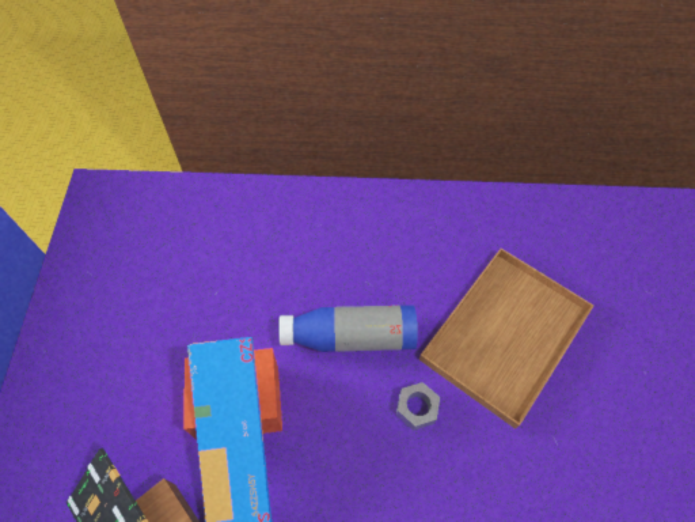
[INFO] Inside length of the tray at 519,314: 0.16 meters
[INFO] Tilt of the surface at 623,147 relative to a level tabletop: 90°
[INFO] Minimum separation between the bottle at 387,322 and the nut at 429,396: 0.04 meters
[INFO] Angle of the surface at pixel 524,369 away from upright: 90°
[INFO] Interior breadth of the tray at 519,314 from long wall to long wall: 0.11 meters
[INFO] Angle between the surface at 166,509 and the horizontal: 0°
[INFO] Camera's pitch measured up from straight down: 29°
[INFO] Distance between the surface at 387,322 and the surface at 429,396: 0.08 meters
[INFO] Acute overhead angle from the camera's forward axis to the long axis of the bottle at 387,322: 87°
